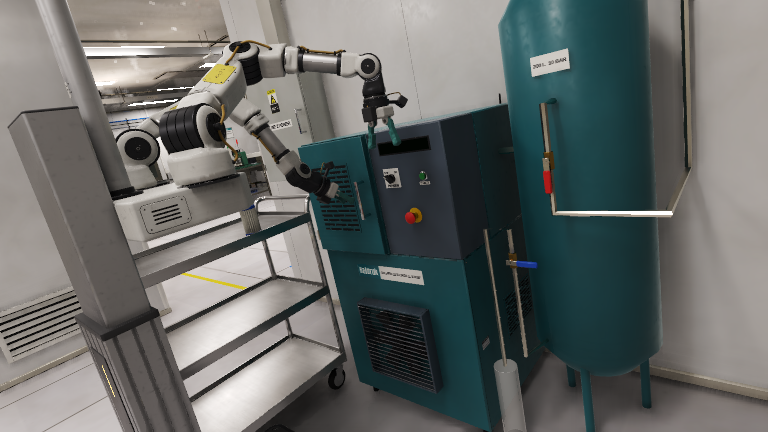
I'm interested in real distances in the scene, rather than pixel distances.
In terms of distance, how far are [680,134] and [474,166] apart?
684mm

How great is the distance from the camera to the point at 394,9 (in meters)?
1.856

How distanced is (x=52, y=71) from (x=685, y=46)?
3.619m

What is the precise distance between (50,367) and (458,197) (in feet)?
10.413

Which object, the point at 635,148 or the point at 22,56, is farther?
the point at 22,56

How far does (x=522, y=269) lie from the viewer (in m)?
1.623

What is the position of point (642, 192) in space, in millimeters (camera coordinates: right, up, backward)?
(731, 66, -1140)

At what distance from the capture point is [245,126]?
120.5 cm

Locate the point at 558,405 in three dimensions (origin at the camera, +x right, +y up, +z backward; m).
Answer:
(0.678, -0.736, -1.566)

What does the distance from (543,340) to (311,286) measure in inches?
41.38

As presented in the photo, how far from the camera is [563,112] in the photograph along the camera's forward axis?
3.624 ft

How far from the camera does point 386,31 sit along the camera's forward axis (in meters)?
1.919

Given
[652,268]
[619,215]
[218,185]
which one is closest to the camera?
[218,185]

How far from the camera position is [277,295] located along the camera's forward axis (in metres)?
1.905

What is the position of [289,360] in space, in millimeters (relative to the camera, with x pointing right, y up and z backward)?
(-467, -714, -1992)

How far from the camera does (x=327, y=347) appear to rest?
6.656 feet

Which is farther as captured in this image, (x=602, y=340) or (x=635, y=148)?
(x=602, y=340)

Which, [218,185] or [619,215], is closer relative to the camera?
[218,185]

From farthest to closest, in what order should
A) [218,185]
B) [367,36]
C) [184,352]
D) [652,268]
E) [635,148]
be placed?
1. [367,36]
2. [184,352]
3. [652,268]
4. [635,148]
5. [218,185]

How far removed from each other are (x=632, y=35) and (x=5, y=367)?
378.3 centimetres

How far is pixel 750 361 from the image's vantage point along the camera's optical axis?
1.393 meters

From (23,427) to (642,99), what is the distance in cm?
319.8

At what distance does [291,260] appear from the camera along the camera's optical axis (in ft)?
10.088
